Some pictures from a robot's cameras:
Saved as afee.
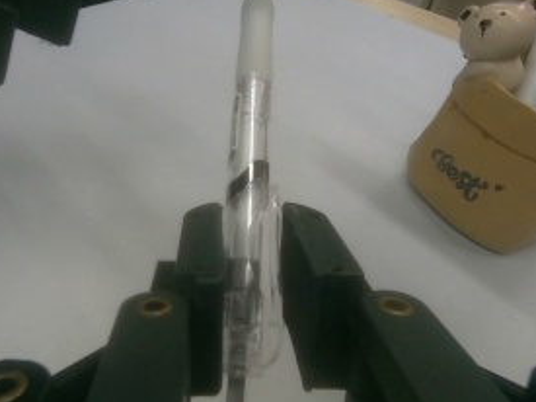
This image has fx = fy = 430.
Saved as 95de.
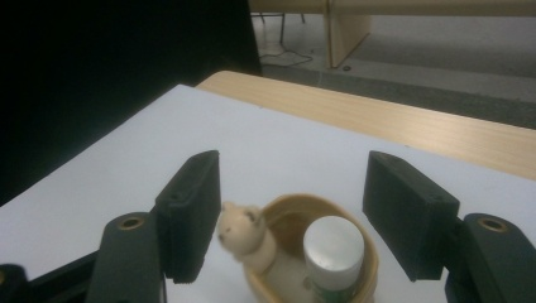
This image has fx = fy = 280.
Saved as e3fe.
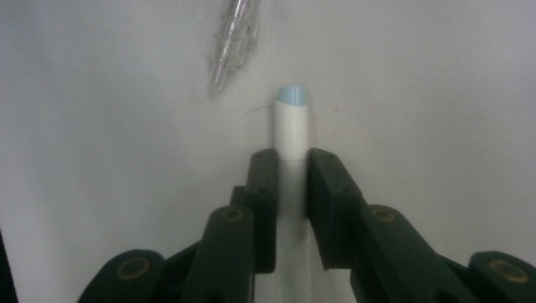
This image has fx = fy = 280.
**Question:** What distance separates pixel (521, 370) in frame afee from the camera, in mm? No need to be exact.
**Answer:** 187

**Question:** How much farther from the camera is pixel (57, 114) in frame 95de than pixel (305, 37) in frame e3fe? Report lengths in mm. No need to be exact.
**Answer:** 665

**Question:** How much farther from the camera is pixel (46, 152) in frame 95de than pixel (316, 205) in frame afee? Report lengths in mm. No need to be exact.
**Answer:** 540

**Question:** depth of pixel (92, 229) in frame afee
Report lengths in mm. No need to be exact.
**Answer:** 214

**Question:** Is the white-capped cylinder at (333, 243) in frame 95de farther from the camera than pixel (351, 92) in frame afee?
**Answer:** no

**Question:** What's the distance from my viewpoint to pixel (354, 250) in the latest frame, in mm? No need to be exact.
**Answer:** 69

